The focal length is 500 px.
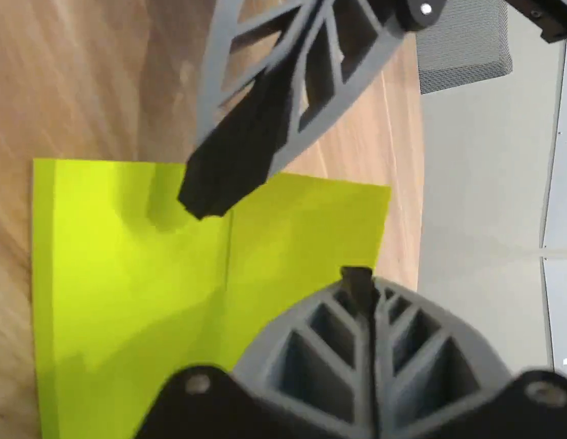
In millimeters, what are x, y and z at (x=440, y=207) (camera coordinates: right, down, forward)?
(858, -50, 2703)

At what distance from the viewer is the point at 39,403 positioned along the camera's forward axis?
0.10 metres

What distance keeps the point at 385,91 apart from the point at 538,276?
2.63 meters

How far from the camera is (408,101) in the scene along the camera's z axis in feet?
2.13

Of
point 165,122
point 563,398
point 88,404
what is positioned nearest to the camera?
point 563,398

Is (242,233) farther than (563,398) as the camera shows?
Yes

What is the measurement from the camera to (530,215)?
2.56 metres

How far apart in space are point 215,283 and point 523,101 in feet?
7.48

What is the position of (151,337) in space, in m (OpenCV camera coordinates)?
(-0.032, 0.028, 0.124)

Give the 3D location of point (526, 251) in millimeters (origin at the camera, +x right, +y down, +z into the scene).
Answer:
(1416, 215, 2785)

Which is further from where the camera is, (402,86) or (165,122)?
(402,86)

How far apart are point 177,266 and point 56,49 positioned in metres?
0.06

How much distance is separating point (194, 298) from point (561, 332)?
9.530 feet

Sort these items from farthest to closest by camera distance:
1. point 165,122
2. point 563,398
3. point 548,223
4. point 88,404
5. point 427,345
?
point 548,223 > point 165,122 > point 88,404 > point 427,345 > point 563,398

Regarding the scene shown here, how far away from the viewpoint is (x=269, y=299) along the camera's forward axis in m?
0.15

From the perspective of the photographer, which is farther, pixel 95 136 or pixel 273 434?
pixel 95 136

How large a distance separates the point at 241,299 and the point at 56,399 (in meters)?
0.06

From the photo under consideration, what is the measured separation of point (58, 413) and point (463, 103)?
2.31m

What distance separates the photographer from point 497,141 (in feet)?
7.46

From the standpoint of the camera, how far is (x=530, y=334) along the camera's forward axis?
2501mm

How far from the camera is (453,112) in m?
2.23

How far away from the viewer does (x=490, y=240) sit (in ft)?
9.18

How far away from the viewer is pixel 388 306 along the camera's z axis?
0.10 meters
